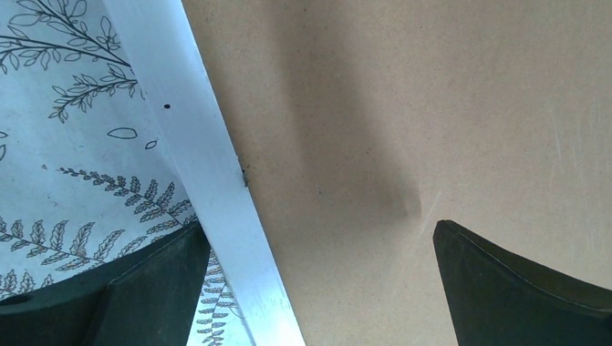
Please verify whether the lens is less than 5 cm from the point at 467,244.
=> no
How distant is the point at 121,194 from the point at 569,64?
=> Somewhere around 18 cm.
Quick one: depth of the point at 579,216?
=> It's roughly 19 cm from the lens.
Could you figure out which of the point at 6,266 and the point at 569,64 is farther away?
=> the point at 569,64
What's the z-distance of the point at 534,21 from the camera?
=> The depth is 15 cm.
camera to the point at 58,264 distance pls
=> 14 cm.
